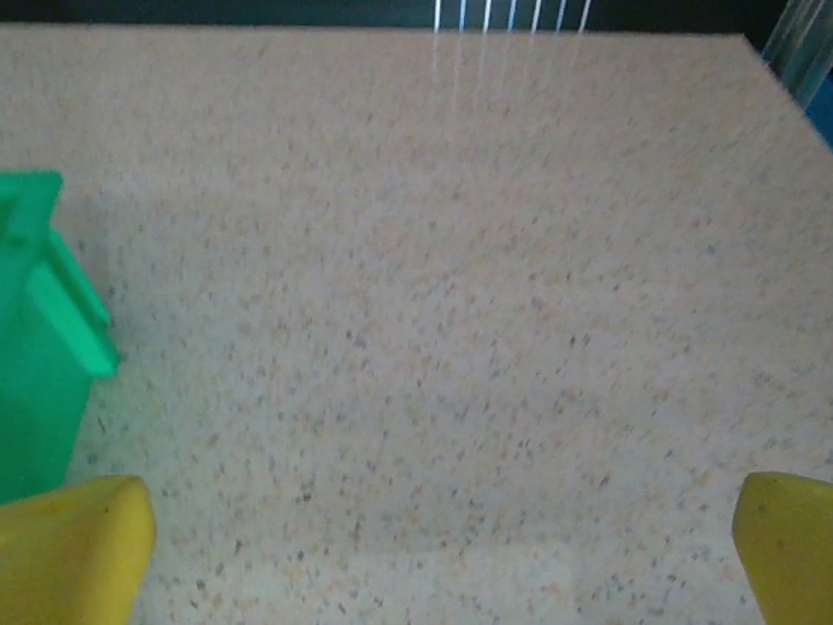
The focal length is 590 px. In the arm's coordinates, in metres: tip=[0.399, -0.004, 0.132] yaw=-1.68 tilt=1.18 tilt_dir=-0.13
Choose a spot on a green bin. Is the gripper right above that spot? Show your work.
Green bin: pixel (9, 326)
Spot straight below the gripper: below the image
Offset right in the image ≈ -0.120 m
Offset up in the image ≈ 0.066 m
Image right, in the arm's axes = (cos(yaw), sin(yaw)) = (cos(-1.68), sin(-1.68)) = (-0.109, -0.994)
Image up, in the arm's axes = (-sin(yaw), cos(yaw)) = (0.994, -0.109)
Move = offset right × image right + offset up × image up = -0.120 × (-0.109, -0.994) + 0.066 × (0.994, -0.109) = (0.079, 0.112) m
New position = tip + move = (0.399, -0.004) + (0.079, 0.112) = (0.478, 0.108) m
Length of the move = √(0.079² + 0.112²) = 0.137 m
Lined up (within 0.02 m)? 0.137 ≥ 0.02, so no
